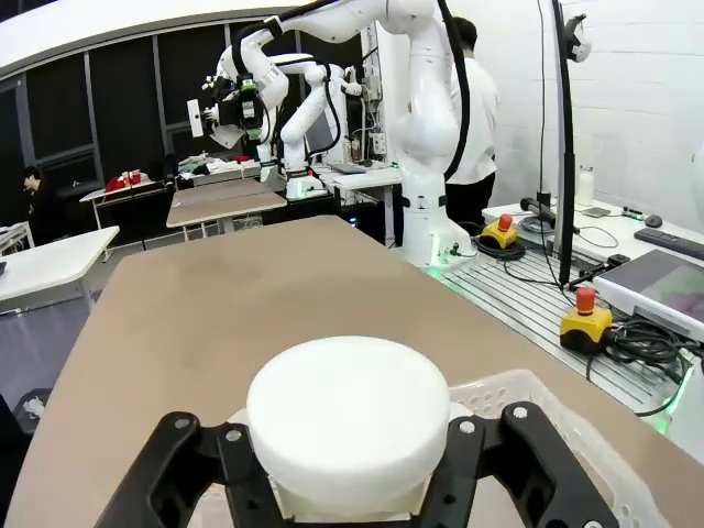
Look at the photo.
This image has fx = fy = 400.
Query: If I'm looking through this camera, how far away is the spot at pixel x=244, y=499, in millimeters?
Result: 79 millimeters, roughly.
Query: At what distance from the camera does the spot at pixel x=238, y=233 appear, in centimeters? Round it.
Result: 101 centimeters from the camera.
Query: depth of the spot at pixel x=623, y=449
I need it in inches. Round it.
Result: 10 inches.
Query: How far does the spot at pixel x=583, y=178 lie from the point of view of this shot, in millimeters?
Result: Close to 1340 millimeters.
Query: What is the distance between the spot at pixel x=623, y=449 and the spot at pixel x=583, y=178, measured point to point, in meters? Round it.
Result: 1.37 meters or so.
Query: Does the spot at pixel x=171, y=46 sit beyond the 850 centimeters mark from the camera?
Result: no
